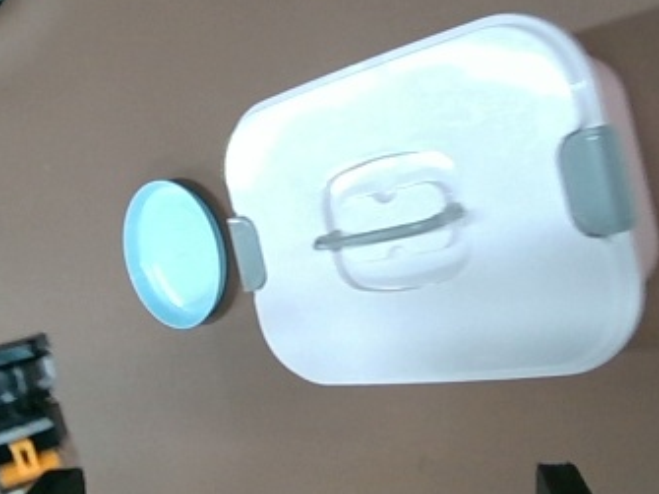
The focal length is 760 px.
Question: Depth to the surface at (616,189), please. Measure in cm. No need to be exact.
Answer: 45 cm.

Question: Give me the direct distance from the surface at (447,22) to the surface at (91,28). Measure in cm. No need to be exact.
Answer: 55 cm.

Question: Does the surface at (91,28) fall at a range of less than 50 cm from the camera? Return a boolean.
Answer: False

